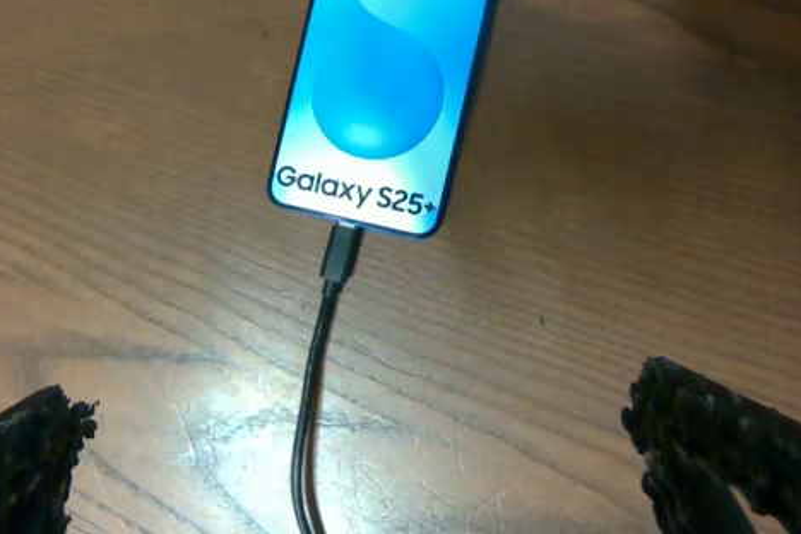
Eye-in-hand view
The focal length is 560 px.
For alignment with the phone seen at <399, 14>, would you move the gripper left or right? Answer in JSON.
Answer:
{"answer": "right"}
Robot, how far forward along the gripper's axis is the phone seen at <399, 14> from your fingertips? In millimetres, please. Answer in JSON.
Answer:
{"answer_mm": 175}
